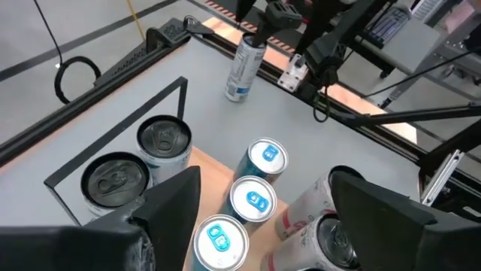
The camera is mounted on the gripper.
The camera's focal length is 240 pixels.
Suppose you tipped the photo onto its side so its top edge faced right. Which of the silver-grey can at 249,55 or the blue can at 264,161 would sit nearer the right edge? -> the silver-grey can
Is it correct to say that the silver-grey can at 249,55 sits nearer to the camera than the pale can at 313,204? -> no
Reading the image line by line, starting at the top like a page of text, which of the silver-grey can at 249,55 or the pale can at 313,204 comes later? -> the pale can
